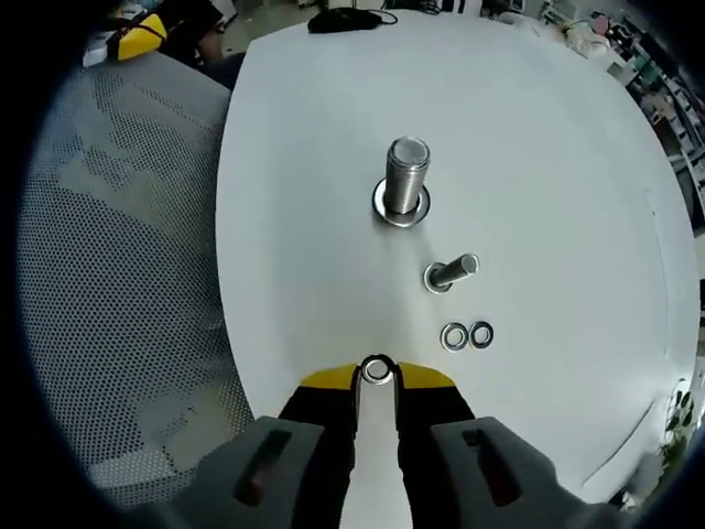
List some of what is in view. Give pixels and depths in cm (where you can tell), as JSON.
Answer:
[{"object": "white table", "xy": [308, 220], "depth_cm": 16.4}, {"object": "small steel washer", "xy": [377, 370], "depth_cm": 12.4}, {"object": "large threaded stud", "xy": [407, 179], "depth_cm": 10.5}, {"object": "grey mesh chair", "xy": [110, 276]}, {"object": "smaller stud", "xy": [452, 272], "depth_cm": 11.2}]

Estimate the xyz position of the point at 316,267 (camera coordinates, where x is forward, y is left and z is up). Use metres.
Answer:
(0.159, 0.034, -0.002)

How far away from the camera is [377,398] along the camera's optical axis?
0.14 meters

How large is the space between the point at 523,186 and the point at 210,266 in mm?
292

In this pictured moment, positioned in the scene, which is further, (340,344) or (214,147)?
(214,147)

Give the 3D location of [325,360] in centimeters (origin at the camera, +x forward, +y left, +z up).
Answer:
(14.8, 2.8, -6.6)

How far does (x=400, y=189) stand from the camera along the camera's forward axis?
0.377ft

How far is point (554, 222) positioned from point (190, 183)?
34.8 centimetres

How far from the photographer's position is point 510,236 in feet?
0.51

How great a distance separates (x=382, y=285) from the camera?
0.15 m

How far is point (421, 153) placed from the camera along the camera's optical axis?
0.309ft

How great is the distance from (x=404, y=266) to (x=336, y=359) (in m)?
0.08

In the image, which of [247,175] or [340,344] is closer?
[340,344]

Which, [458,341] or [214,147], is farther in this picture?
[214,147]

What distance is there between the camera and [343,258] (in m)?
0.16

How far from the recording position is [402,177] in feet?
0.34

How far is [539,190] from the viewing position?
160mm

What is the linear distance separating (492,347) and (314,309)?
130 millimetres
